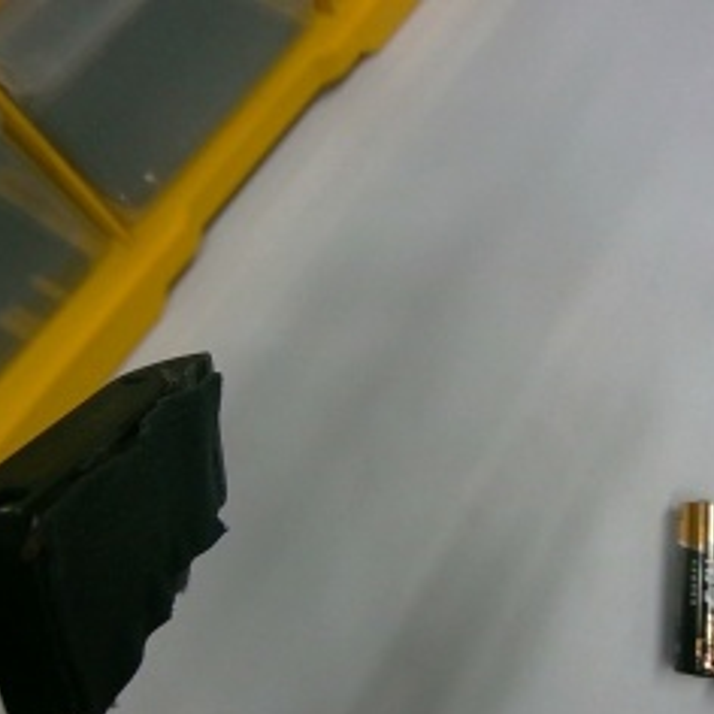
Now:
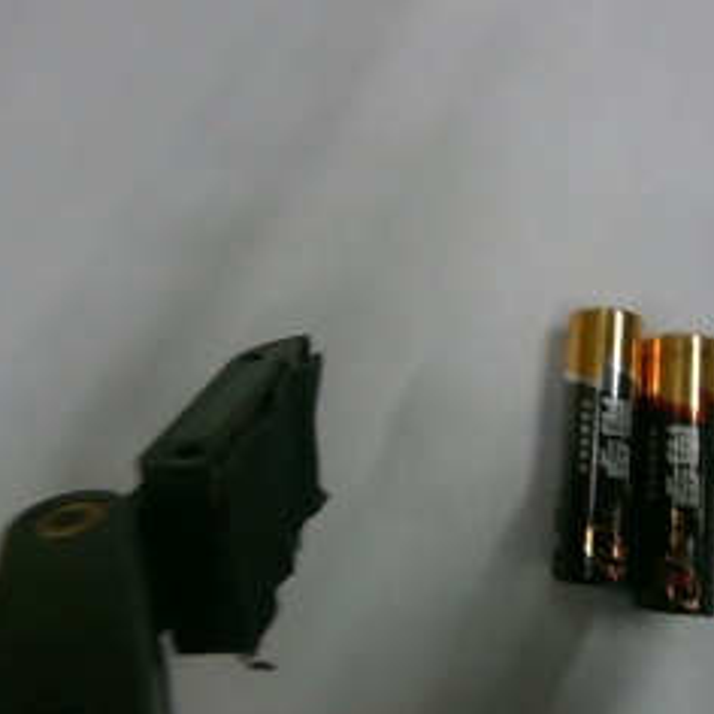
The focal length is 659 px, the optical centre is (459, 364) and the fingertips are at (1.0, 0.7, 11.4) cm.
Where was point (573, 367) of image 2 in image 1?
[684, 538]
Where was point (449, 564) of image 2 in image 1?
[605, 659]
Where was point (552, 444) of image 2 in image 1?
[672, 586]
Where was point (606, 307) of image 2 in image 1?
[704, 500]
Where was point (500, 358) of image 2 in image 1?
[636, 528]
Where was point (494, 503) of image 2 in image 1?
[634, 622]
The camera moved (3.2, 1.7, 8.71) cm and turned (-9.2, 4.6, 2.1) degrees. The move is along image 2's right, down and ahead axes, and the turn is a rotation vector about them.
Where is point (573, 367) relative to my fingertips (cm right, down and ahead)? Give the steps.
In image 1: (684, 538)
Lens distortion: small
Without the rotation = (684, 538) rotated by (9.2, -4.6, -2.1) degrees = (625, 419)
Parallax in x = 625 − 573 = 52 px
Pixels from centre = 625 − 459 = 166 px
Depth = (focal length × move right − pixels from centre × move ahead) ÷ parallax = (659 × 3.2 − 166 × 8.71) ÷ 52 = (2108.8 − 1445.86) ÷ 52 = 662.94 ÷ 52 = 12.7 cm
Right of the camera = (x − centre x) × depth ÷ focal length = (573 − 459) × 12.7 ÷ 659 = 2.2 cm
Down from the camera = (y − centre y) × depth ÷ focal length = (367 − 364) × 12.7 ÷ 659 = 0.1 cm
Offset = (right, down, depth) − fingertips = (2.2, 0.1, 12.7) − (1.0, 0.7, 11.4) = (1.2, -0.6, 1.3) cm
Would the fingertips close on that exact spot? maybe
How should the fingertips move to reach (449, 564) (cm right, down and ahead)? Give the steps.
In image 1: (605, 659)
Lens distortion: small
Without the rotation = (605, 659) rotated by (9.2, -4.6, -2.1) degrees = (552, 532)
Parallax in x = 552 − 449 = 103 px
Pixels from centre = 552 − 459 = 93 px
Depth = (focal length × move right − pixels from centre × move ahead) ÷ parallax = (659 × 3.2 − 93 × 8.71) ÷ 103 = (2108.8 − 810.03) ÷ 103 = 1298.77 ÷ 103 = 12.6 cm
Right of the camera = (x − centre x) × depth ÷ focal length = (449 − 459) × 12.6 ÷ 659 = -0.2 cm
Down from the camera = (y − centre y) × depth ÷ focal length = (564 − 364) × 12.6 ÷ 659 = 3.8 cm
Offset = (right, down, depth) − fingertips = (-0.2, 3.8, 12.6) − (1.0, 0.7, 11.4) = (-1.2, 3.1, 1.2) cm
Would the fingertips close on that exact spot? no
